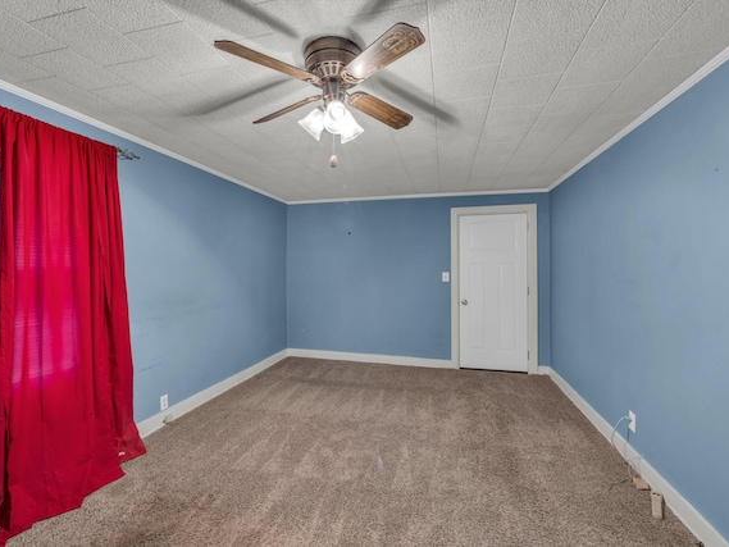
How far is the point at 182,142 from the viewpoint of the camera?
8.50 ft

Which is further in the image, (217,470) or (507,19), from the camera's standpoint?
(217,470)

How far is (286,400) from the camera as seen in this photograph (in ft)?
11.0

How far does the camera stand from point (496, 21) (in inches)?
52.4

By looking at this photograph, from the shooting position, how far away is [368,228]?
4.73 m

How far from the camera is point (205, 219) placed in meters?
3.27

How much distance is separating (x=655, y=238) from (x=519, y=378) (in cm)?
245

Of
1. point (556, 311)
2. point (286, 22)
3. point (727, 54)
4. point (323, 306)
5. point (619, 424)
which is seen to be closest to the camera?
point (286, 22)

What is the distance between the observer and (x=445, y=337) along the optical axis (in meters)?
4.50

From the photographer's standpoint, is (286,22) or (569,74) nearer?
(286,22)

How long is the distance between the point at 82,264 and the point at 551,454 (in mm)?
3447

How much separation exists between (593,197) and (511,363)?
7.40 ft

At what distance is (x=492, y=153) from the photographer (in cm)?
291

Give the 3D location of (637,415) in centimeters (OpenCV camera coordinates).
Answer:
(183, 96, 229)

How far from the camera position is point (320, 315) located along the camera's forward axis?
16.1ft

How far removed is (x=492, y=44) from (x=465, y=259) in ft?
10.4

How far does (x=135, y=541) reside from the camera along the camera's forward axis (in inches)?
63.2

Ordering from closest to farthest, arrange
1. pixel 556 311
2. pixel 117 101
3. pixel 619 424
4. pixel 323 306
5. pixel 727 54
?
pixel 727 54
pixel 117 101
pixel 619 424
pixel 556 311
pixel 323 306

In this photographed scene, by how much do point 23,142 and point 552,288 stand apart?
16.0 feet

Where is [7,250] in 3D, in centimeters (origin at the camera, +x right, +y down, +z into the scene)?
(-188, -12, 167)

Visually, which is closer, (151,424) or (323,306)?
(151,424)

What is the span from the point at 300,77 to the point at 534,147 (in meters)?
2.23

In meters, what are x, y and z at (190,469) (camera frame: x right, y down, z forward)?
(-1.18, 1.32, 2.19)
